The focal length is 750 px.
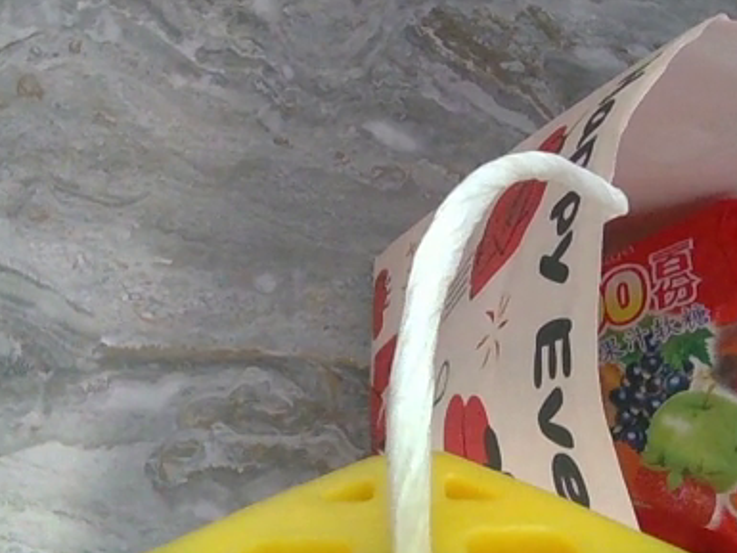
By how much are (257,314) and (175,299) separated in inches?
1.68

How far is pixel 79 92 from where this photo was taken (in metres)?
0.409

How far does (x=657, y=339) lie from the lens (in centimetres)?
27.7

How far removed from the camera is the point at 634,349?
0.282m

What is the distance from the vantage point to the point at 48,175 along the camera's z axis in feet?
1.297

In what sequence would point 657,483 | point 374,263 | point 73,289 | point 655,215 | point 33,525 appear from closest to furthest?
1. point 657,483
2. point 655,215
3. point 33,525
4. point 73,289
5. point 374,263

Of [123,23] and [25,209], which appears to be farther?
[123,23]

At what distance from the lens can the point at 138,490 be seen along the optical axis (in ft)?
1.206

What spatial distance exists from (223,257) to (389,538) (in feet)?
1.122

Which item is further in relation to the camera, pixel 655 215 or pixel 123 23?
pixel 123 23

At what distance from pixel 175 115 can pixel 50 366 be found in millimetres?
147

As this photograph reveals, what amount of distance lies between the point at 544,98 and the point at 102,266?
0.916 feet

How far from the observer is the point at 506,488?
80 mm

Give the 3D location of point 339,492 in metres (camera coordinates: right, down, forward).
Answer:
(-0.003, 0.023, 0.081)

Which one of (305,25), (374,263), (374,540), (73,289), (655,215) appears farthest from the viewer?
(305,25)

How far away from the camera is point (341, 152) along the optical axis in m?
0.429

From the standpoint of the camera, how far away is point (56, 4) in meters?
0.419

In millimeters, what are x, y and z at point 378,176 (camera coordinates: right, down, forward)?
(6, -57, 429)

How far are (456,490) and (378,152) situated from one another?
36.4 cm

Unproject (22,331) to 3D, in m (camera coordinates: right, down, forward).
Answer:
(-0.170, 0.027, 0.375)

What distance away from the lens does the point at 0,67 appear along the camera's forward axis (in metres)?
0.404

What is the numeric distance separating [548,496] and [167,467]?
0.324 m

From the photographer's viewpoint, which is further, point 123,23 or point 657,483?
point 123,23
